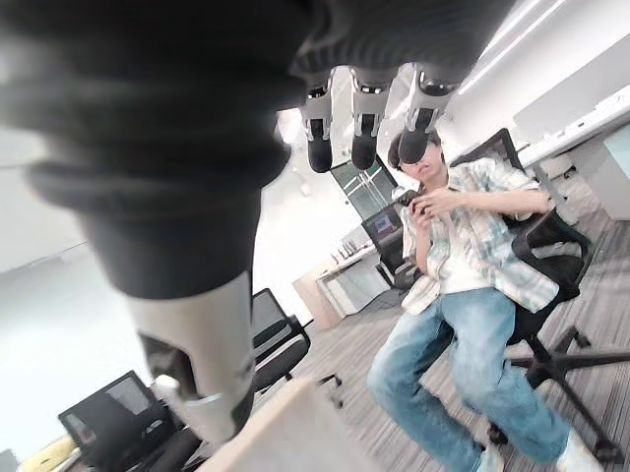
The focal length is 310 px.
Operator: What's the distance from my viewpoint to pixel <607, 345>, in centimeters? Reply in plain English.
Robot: Pixel <607, 345> sits 109.1 centimeters from the camera.
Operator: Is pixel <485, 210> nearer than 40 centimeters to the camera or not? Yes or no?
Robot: No.
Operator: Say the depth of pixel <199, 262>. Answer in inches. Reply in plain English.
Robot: Pixel <199, 262> sits 2.8 inches from the camera.
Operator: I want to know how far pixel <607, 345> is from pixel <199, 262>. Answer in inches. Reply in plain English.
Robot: Measured point to point, pixel <607, 345> and pixel <199, 262> are 60.8 inches apart.
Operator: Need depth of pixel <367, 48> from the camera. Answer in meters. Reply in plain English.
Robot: Pixel <367, 48> sits 0.073 meters from the camera.
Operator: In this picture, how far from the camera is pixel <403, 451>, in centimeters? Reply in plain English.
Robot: Pixel <403, 451> appears at a camera distance of 126.1 centimeters.
